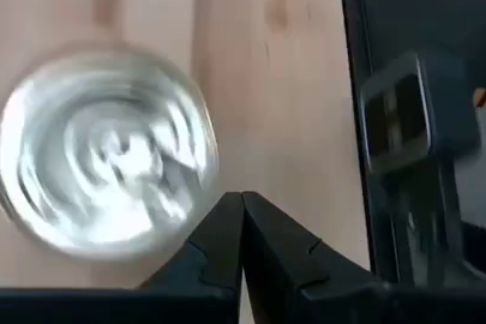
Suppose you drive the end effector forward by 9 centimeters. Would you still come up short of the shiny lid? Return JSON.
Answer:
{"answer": false}
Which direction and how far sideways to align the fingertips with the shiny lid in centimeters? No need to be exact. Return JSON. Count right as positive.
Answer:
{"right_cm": -5}
